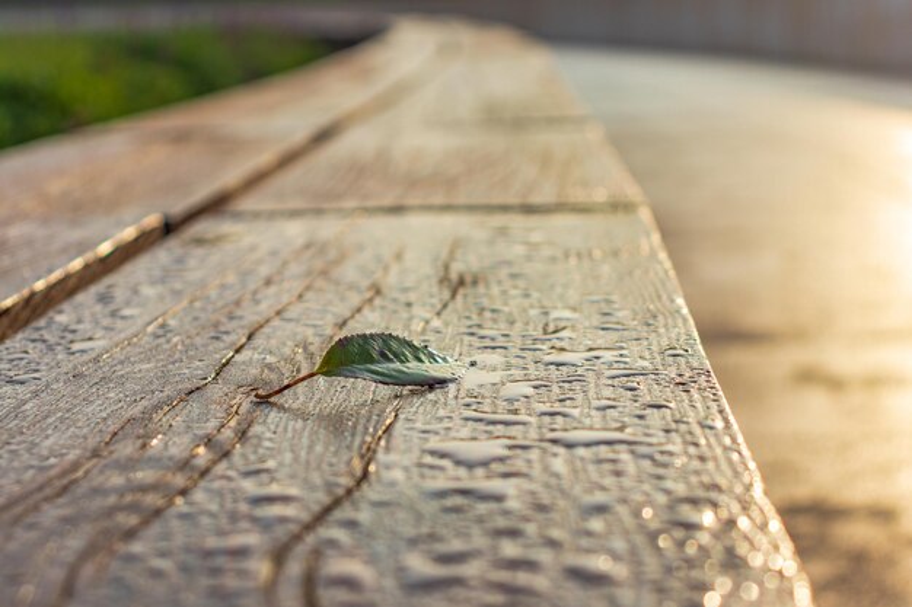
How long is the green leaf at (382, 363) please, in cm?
roughly 4.5 cm

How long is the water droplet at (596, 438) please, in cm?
roughly 2.1 cm

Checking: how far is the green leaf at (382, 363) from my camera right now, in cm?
roughly 37.4 cm

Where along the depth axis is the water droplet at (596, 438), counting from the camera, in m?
roughly 0.337 m

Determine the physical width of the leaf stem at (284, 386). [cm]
roughly 0.1 cm

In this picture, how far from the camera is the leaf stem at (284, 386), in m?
roughly 0.367 m

